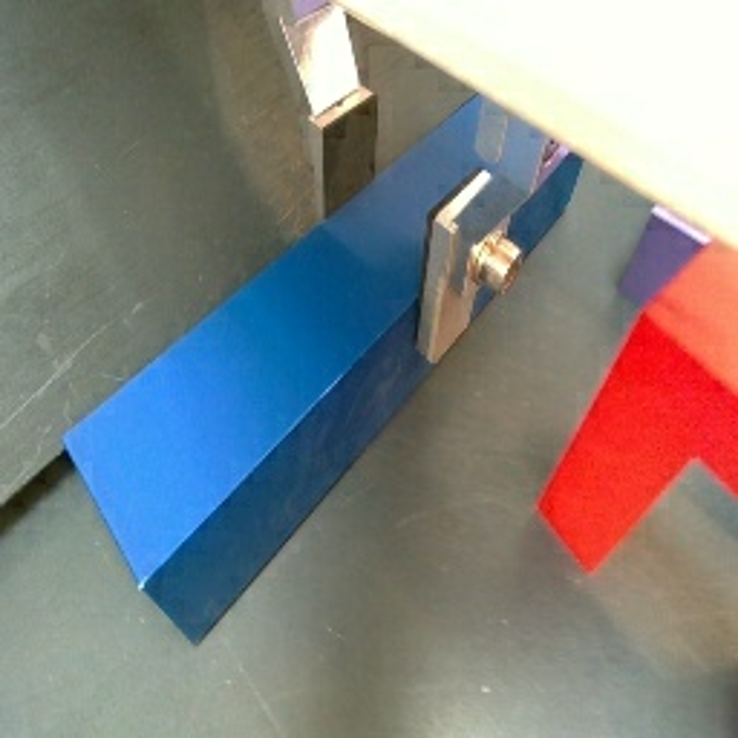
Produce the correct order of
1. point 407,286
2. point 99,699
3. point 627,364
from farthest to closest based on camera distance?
1. point 407,286
2. point 99,699
3. point 627,364

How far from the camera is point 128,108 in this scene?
14.5cm

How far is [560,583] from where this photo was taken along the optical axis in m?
0.128

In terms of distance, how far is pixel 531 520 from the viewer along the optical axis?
5.38 inches

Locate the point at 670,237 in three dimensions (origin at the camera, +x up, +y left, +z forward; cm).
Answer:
(3.6, -11.0, 15.8)

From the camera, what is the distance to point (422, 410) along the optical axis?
0.508 ft

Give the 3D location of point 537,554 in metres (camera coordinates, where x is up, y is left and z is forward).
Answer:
(-0.040, -0.052, 0.132)

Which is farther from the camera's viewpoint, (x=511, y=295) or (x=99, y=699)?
(x=511, y=295)

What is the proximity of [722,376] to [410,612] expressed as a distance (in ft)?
0.274

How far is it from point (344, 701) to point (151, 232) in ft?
0.403

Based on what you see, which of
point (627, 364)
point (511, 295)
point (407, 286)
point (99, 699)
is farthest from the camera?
point (511, 295)

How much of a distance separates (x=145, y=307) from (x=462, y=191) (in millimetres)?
104

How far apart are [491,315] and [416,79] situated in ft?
0.320

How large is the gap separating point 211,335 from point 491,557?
97 millimetres

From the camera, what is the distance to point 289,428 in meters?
0.124

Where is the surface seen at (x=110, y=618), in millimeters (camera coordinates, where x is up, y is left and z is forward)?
(-51, 69, 123)

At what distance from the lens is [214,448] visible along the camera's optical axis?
0.120m

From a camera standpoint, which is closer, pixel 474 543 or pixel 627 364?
pixel 627 364

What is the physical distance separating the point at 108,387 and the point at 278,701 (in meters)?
0.088

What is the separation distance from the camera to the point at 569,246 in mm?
194

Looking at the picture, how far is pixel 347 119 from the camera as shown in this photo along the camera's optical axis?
15.3 centimetres

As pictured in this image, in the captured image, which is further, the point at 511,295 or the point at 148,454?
the point at 511,295

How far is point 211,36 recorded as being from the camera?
16.0 cm
